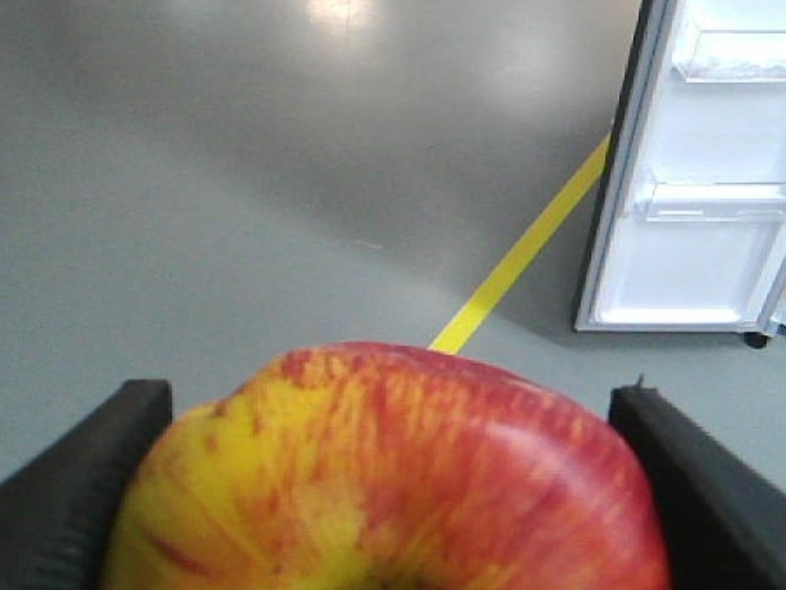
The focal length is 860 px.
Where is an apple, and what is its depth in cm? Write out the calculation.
Position in the image: (386, 511)
Endpoints: (120, 510), (653, 510)
Size in the image = 653 - 120 = 533 px
True size ≈ 5.9 cm
Depth = focal length · true size / size in the image = 860 · 5.9 / 533 = 9.5 cm
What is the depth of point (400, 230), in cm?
197.5
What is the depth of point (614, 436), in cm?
10.4
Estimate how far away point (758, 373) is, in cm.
167.4
